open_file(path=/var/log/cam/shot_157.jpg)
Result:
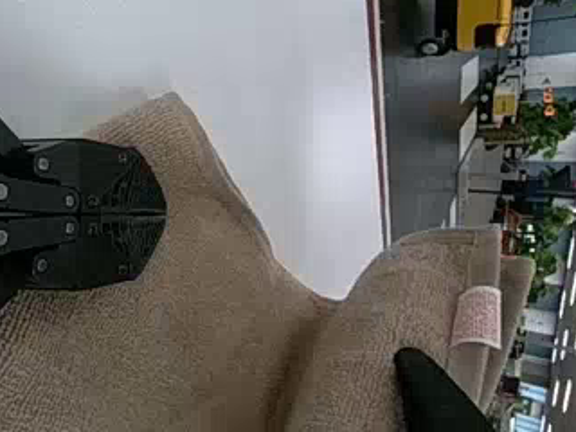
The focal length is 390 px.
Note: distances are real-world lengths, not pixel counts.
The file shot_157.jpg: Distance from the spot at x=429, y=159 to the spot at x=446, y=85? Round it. It's about 4 ft.
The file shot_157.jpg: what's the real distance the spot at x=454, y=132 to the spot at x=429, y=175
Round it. Estimated: 5 ft.
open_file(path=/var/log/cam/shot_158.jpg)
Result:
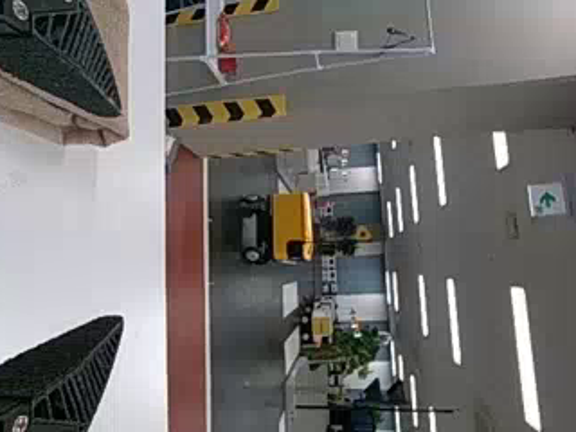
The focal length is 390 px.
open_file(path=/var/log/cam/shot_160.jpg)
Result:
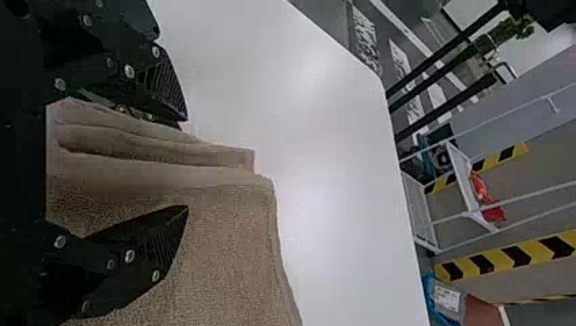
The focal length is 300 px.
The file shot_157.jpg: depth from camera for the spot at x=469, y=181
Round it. It's roughly 21 ft from the lens.
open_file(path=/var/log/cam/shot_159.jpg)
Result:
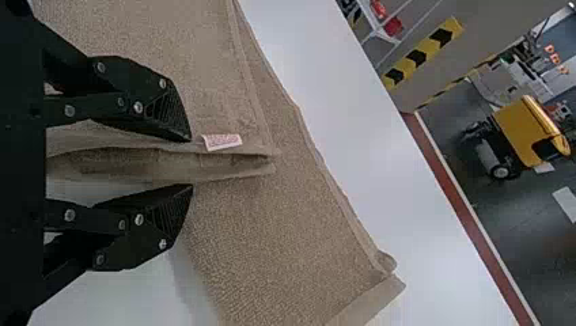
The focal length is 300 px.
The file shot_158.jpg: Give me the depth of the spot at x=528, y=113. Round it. About 8 ft.
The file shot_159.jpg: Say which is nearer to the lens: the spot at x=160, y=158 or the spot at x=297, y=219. The spot at x=160, y=158 is closer to the camera.
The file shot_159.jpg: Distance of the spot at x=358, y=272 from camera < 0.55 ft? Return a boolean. false
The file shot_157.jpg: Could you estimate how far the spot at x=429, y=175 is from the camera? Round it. Somewhere near 14 ft.
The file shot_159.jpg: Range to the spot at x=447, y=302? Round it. 1 ft or so.
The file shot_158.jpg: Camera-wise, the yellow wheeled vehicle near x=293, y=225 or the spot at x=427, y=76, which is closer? The spot at x=427, y=76 is closer to the camera.
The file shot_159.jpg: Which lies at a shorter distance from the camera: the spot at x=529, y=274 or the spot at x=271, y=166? Should be the spot at x=271, y=166.
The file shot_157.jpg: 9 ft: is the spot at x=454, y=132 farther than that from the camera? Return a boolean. true
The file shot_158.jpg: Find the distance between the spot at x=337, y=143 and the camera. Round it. Approximately 9 ft.
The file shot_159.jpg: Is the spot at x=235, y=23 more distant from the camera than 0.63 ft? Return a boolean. true
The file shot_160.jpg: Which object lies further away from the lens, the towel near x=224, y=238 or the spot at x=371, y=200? The spot at x=371, y=200, by depth.
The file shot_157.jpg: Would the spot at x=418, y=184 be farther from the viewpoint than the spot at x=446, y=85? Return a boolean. false
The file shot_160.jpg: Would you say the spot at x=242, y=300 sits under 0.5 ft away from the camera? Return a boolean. false
